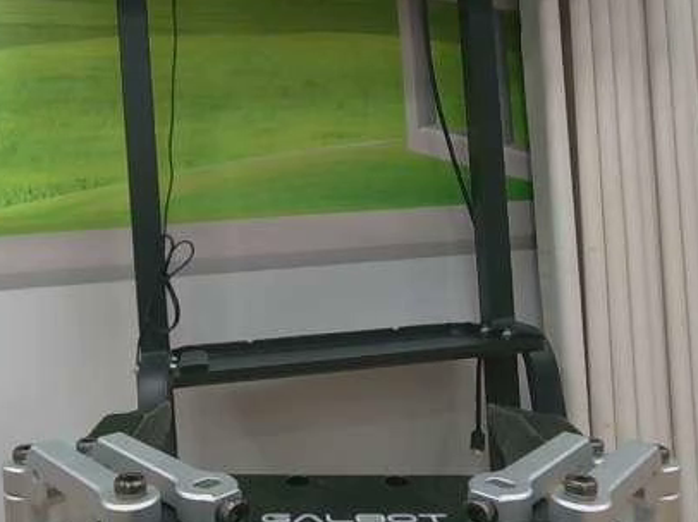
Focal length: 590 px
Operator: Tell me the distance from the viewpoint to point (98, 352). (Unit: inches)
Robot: about 32.3 in
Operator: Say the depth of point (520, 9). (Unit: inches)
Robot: about 35.6 in
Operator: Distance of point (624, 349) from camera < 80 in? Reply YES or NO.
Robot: YES
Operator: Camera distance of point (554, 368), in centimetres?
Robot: about 74.7 cm
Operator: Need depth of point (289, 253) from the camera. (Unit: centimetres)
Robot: about 86.8 cm
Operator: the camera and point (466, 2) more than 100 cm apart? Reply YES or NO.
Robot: NO
